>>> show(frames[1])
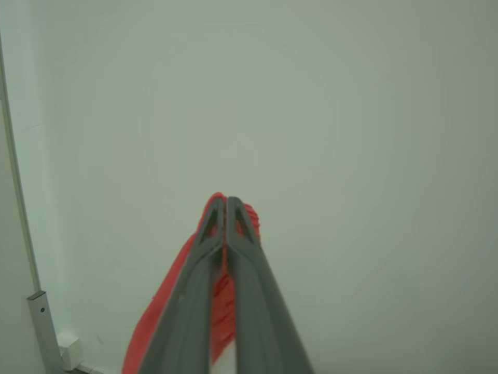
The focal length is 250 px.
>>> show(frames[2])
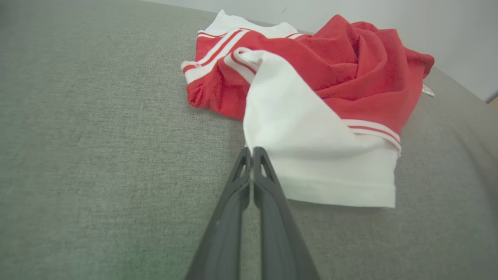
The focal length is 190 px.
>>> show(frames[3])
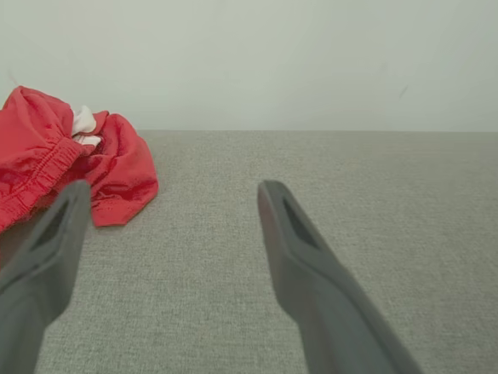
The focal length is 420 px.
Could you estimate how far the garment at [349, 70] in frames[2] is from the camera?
181 millimetres

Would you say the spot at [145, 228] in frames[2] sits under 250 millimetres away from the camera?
Yes

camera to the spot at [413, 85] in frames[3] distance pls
638 millimetres

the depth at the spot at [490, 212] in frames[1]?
424 millimetres

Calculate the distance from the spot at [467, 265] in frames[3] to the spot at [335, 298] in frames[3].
243 millimetres

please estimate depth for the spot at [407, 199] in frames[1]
454 millimetres

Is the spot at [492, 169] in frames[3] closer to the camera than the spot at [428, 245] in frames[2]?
No

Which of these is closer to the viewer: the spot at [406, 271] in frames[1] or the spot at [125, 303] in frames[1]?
The spot at [406, 271] in frames[1]

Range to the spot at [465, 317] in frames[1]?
442 millimetres

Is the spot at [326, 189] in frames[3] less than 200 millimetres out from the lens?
No

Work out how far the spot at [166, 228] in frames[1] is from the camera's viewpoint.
575 millimetres

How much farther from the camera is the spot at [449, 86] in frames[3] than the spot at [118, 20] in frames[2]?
431 millimetres

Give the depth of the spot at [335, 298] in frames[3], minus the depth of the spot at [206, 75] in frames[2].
-65 millimetres

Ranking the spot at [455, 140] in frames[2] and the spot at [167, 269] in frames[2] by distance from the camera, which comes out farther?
The spot at [455, 140] in frames[2]

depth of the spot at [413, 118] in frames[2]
228 millimetres

